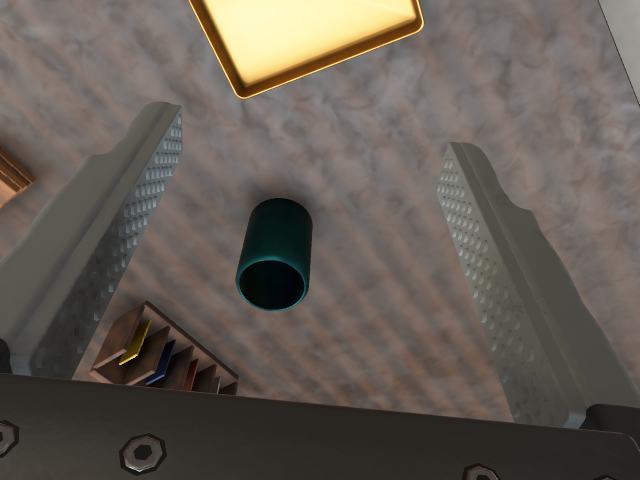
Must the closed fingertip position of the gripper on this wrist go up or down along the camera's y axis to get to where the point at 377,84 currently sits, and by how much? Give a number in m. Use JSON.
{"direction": "up", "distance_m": 0.155}

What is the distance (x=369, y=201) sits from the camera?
721 millimetres

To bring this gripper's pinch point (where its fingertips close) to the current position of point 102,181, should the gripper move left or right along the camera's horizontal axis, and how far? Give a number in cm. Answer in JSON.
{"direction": "left", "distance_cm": 4.6}

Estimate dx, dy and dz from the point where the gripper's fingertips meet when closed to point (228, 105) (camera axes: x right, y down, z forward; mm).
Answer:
(-109, -135, 480)

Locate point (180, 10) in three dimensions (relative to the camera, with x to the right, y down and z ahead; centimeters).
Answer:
(-15.3, -25.2, 58.3)

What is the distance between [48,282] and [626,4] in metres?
1.56

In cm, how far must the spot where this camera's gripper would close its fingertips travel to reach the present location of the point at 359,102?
49.6

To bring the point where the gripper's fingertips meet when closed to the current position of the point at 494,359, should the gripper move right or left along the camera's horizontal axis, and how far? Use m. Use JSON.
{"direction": "right", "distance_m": 0.039}

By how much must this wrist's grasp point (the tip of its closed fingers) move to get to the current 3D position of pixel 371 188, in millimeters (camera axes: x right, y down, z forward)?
(70, -40, 543)

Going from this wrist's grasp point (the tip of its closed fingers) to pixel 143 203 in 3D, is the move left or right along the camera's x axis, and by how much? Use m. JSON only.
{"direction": "left", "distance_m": 0.040}

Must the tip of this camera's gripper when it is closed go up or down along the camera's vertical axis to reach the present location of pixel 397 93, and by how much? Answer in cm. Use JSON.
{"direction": "up", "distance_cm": 14.6}

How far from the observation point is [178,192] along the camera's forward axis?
720 mm

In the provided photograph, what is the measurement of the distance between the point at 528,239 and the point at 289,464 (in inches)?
3.35

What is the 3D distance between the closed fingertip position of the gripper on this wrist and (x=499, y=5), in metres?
0.50

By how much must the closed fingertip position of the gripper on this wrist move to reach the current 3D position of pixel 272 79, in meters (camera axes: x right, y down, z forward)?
(-0.053, -0.157, 0.451)

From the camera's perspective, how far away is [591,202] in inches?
28.12

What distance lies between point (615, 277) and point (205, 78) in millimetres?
645

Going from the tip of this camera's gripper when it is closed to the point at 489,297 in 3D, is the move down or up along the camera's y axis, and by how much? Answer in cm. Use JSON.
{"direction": "down", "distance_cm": 4.1}

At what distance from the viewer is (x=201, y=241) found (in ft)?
2.52

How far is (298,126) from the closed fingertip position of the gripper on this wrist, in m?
0.51
